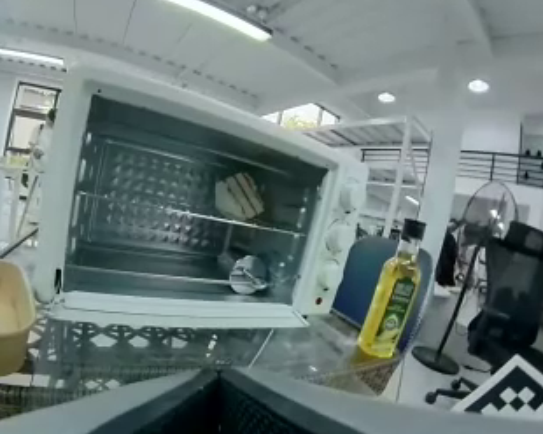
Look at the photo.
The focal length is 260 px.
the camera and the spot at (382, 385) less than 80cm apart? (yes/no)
yes
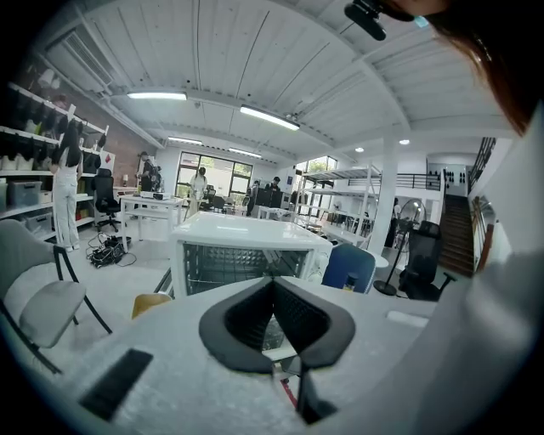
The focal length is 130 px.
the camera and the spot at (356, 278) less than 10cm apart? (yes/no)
no
